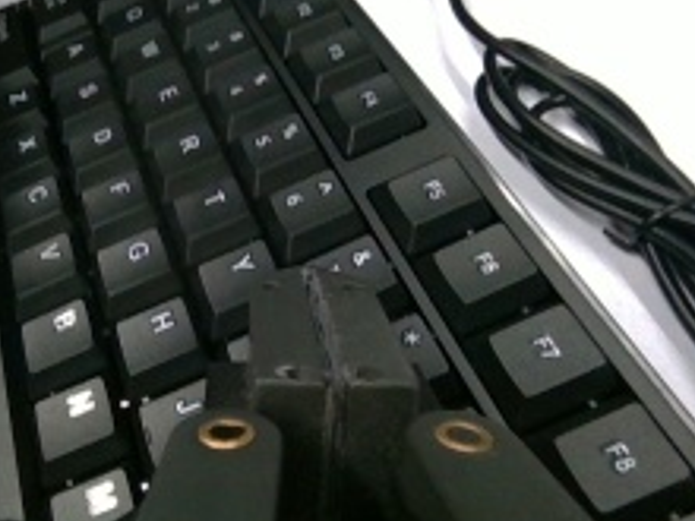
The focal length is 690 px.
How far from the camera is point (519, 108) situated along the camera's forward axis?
0.529 feet

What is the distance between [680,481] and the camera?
0.104m

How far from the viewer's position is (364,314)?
0.090 meters

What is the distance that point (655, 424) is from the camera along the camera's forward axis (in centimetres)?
10.9

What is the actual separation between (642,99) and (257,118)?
3.56 inches

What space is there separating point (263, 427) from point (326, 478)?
12 mm

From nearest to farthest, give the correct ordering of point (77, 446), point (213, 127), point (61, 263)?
point (77, 446), point (61, 263), point (213, 127)

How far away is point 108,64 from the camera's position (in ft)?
0.590

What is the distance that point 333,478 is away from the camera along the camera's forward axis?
0.253 ft

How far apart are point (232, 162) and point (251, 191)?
1.2 cm

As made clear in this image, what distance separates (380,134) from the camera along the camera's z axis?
15.0cm

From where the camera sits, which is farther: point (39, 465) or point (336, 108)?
point (336, 108)

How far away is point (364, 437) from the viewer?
2.99 inches

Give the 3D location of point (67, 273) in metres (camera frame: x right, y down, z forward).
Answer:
(-0.059, 0.003, 0.139)

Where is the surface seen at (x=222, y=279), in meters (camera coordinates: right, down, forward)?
(-0.025, 0.004, 0.132)

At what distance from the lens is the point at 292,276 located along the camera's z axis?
4.03 inches

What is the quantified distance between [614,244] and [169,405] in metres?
0.097

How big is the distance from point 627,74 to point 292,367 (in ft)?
0.449

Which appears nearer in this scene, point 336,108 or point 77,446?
point 77,446

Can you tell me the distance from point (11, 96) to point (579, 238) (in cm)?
14.6

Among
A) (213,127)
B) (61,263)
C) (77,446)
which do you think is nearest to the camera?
(77,446)

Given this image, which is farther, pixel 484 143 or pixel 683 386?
pixel 484 143

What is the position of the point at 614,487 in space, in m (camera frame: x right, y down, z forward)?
(0.037, 0.032, 0.104)
